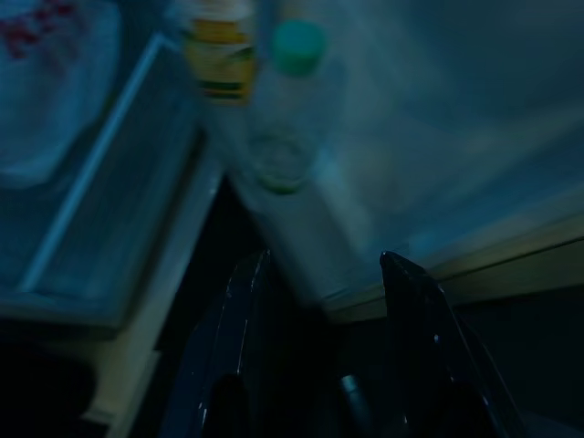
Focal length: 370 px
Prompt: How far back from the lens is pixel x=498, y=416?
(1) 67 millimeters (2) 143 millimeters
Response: (1)

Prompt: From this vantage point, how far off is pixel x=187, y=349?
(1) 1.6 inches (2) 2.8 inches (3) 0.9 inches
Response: (2)

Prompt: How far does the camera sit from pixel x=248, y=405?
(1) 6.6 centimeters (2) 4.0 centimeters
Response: (1)

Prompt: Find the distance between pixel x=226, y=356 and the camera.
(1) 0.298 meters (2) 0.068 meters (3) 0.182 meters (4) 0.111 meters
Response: (2)

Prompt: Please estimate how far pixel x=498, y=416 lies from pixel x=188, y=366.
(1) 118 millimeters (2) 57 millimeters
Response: (2)

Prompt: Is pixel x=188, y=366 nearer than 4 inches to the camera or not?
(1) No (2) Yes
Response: (2)

